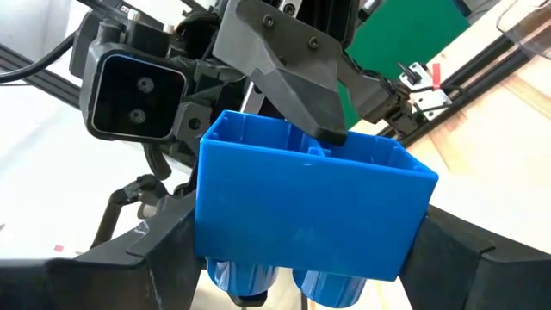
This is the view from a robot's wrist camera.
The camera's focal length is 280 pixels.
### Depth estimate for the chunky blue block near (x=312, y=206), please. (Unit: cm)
7.8

